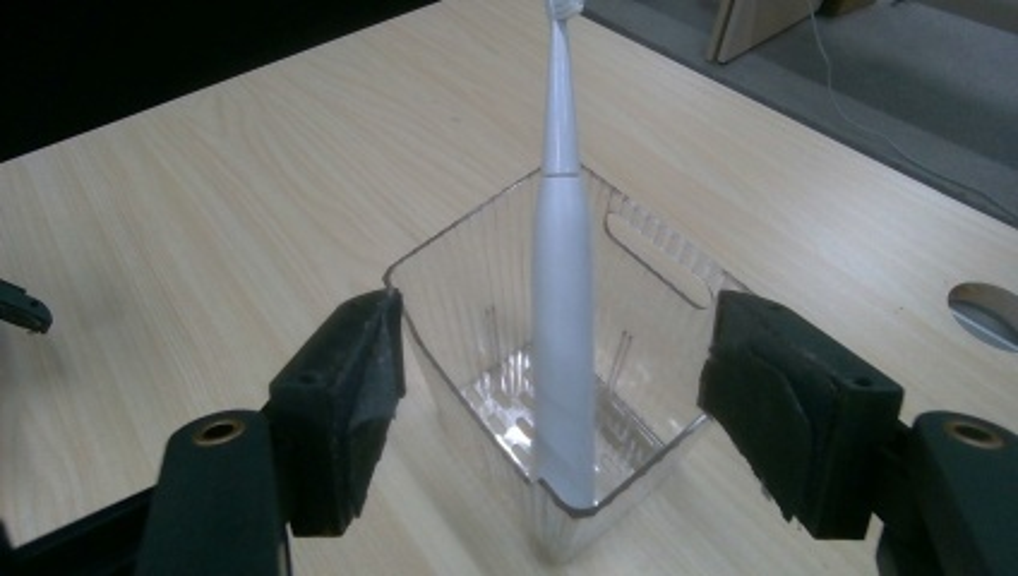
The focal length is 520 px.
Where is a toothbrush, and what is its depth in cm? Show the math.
Location: (560, 298)
Edges: (533, 252), (589, 251)
Apparent size = sqrt((589 - 533)**2 + (252 - 251)**2) = 56 px
Physical size ~ 2.1 cm
Depth = focal length * physical size / apparent size = 520 * 2.1 / 56 = 19.5 cm
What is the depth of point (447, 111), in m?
0.427
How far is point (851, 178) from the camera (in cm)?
37.1
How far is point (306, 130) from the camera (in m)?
0.416
